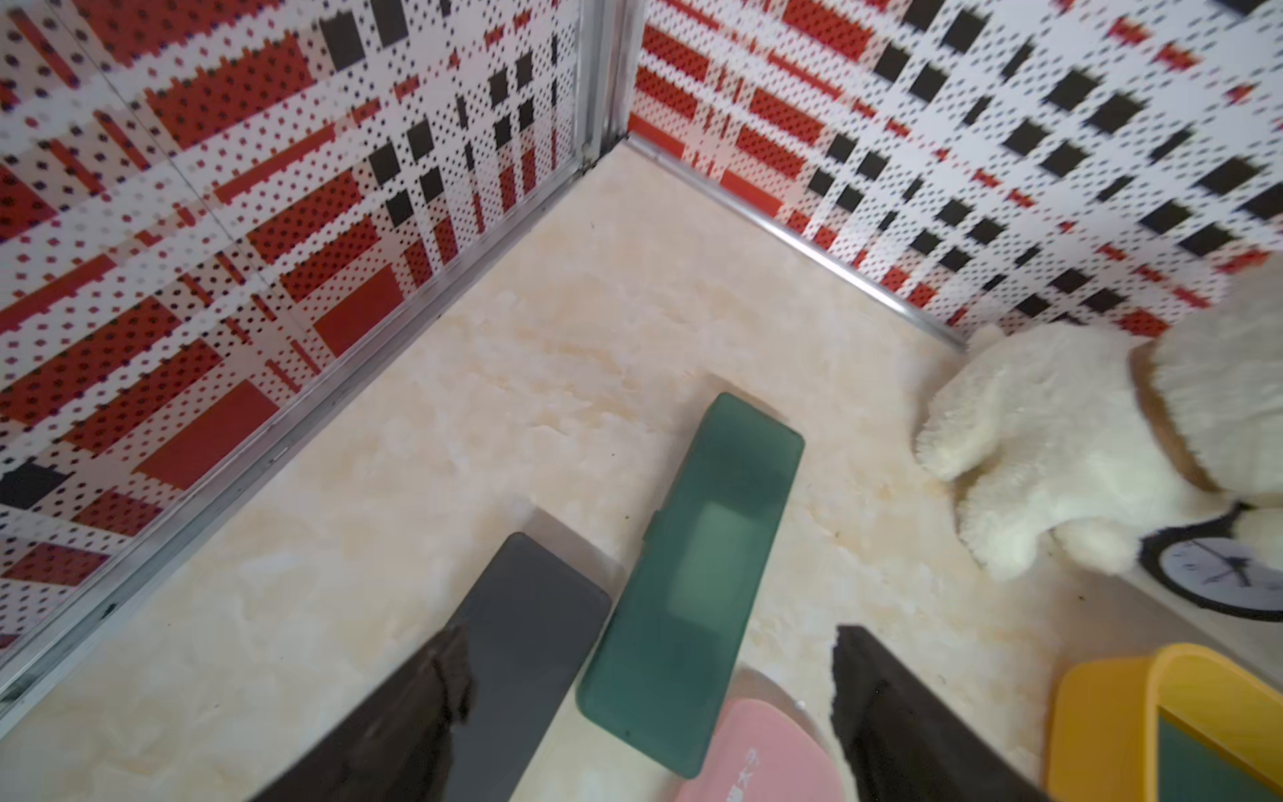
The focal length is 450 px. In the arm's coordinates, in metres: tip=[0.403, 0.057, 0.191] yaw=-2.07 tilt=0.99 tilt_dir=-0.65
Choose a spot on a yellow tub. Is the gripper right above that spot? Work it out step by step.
Yellow tub: pixel (1111, 697)
Where the gripper would land: (581, 659)
Gap right in the image: about 0.293 m
Gap up in the image: about -0.019 m
Image right, in the arm's axes = (cos(yaw), sin(yaw)) = (cos(-2.07), sin(-2.07)) = (-0.479, -0.878)
Image up, in the arm's axes = (-sin(yaw), cos(yaw)) = (0.878, -0.479)
Move = gap right * image right + gap up * image up = 0.293 * (-0.479, -0.878) + (-0.019) * (0.878, -0.479) = (-0.157, -0.248) m
New position = tip + move = (0.403, 0.057) + (-0.157, -0.248) = (0.246, -0.191) m
Distance to move = sqrt((-0.157)^2 + (-0.248)^2) = 0.294 m
Lined up (within 0.02 m)? 0.294 >= 0.02, so no
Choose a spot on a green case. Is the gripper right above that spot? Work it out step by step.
Green case: pixel (657, 678)
Where the gripper would land: (581, 659)
Gap right in the image: about 0.040 m
Gap up in the image: about -0.009 m
Image right, in the arm's axes = (cos(yaw), sin(yaw)) = (cos(-2.07), sin(-2.07)) = (-0.479, -0.878)
Image up, in the arm's axes = (-sin(yaw), cos(yaw)) = (0.878, -0.479)
Move = gap right * image right + gap up * image up = 0.040 * (-0.479, -0.878) + (-0.009) * (0.878, -0.479) = (-0.027, -0.031) m
New position = tip + move = (0.403, 0.057) + (-0.027, -0.031) = (0.376, 0.026) m
Distance to move = sqrt((-0.027)^2 + (-0.031)^2) = 0.041 m
Lined up (within 0.02 m)? 0.041 >= 0.02, so no
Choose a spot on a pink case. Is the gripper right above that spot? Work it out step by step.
Pink case: pixel (764, 764)
Where the gripper would land: (581, 659)
Gap right in the image: about 0.099 m
Gap up in the image: about -0.045 m
Image right, in the arm's axes = (cos(yaw), sin(yaw)) = (cos(-2.07), sin(-2.07)) = (-0.479, -0.878)
Image up, in the arm's axes = (-sin(yaw), cos(yaw)) = (0.878, -0.479)
Move = gap right * image right + gap up * image up = 0.099 * (-0.479, -0.878) + (-0.045) * (0.878, -0.479) = (-0.087, -0.065) m
New position = tip + move = (0.403, 0.057) + (-0.087, -0.065) = (0.316, -0.008) m
Distance to move = sqrt((-0.087)^2 + (-0.065)^2) = 0.109 m
Lined up (within 0.02 m)? 0.109 >= 0.02, so no
